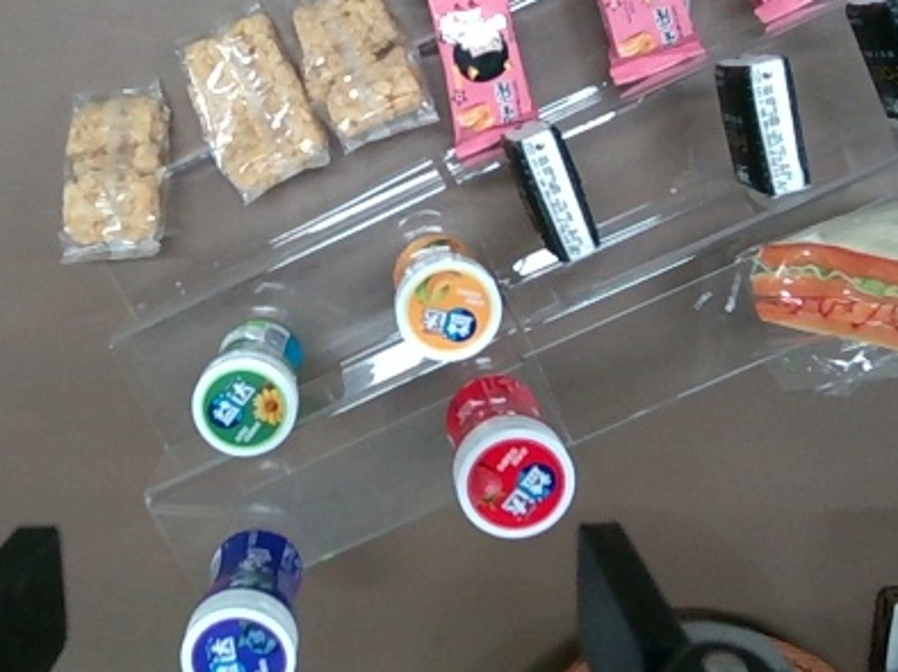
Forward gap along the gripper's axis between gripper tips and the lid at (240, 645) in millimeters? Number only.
236
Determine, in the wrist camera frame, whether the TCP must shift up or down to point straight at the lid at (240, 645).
down
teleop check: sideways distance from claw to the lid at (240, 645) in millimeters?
left: 59
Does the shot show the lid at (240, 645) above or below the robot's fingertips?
below
